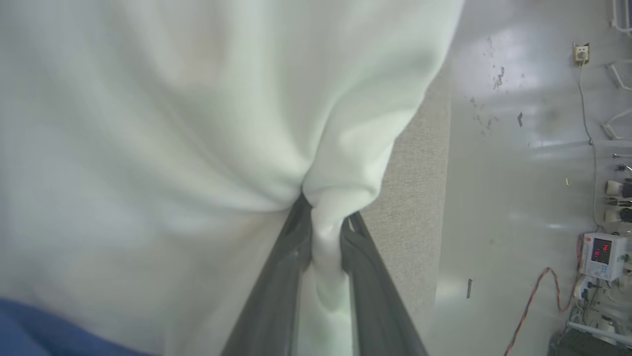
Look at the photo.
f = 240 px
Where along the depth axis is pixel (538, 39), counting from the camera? 1021 millimetres
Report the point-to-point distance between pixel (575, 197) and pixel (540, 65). 762 millimetres
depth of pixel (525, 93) 972 millimetres
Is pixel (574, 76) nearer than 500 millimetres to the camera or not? no
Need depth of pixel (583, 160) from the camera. 1296 millimetres
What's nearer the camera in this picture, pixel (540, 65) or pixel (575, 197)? pixel (540, 65)
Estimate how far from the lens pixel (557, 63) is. 1117 millimetres
